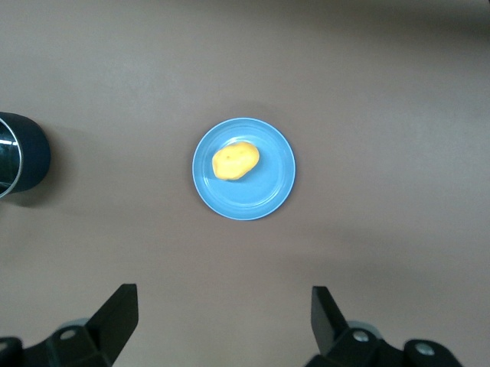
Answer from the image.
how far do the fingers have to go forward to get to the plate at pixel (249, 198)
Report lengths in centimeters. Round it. about 43 cm
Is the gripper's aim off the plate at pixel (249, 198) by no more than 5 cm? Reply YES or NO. YES
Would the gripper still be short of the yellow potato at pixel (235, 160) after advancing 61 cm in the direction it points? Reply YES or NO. NO
